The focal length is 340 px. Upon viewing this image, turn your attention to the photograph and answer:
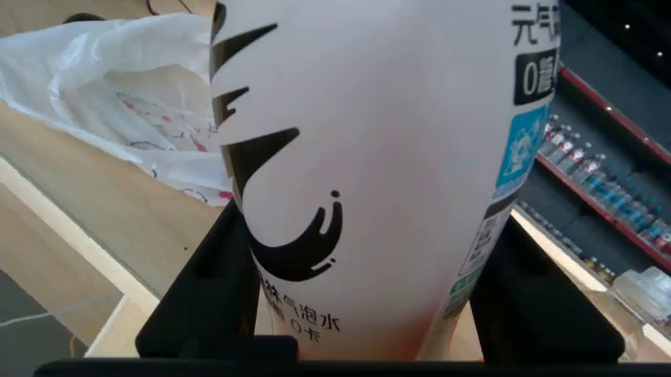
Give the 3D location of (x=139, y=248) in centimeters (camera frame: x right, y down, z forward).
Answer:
(-15.6, 4.7, 27.3)

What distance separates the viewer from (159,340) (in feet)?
0.22

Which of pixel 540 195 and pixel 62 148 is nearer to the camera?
pixel 62 148

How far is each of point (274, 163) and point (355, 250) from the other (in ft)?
0.07

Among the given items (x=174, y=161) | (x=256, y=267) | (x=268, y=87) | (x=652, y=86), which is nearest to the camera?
(x=268, y=87)

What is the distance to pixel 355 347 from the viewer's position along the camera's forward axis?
0.08m

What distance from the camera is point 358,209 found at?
0.06m

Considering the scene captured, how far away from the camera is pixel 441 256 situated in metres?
0.07

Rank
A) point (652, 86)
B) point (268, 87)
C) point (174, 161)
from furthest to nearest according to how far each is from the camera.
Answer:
1. point (652, 86)
2. point (174, 161)
3. point (268, 87)

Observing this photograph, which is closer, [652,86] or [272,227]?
[272,227]

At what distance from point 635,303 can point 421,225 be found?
0.35m

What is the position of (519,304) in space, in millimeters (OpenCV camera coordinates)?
(39, 24, 73)

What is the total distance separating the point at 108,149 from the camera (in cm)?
28.6

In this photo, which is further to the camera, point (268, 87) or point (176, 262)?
point (176, 262)

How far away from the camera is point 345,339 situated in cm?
8.0

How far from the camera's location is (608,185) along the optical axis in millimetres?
1712

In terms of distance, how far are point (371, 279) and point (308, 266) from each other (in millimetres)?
13

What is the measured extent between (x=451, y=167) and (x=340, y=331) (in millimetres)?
46

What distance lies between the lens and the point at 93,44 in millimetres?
352

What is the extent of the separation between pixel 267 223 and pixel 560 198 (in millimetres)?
2090

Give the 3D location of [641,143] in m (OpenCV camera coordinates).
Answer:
(1.451, -0.221, 1.629)

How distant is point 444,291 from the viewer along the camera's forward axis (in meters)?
0.07
